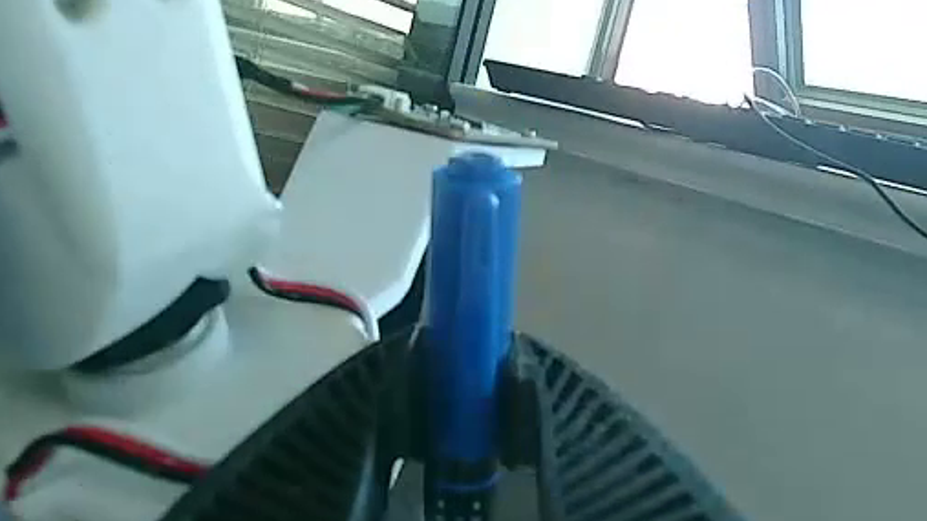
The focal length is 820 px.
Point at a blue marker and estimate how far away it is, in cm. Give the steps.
Location: (478, 189)
Edge pixels: (426, 390), (499, 396)
Apparent span = √((499 − 426)² + (396 − 390)²) = 73 px
Actual span ≈ 1.1 cm
Depth = focal length × actual span / apparent span = 820 × 1.1 / 73 = 12.4 cm
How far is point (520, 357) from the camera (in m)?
0.124
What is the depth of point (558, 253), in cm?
67.1
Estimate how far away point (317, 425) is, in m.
0.105
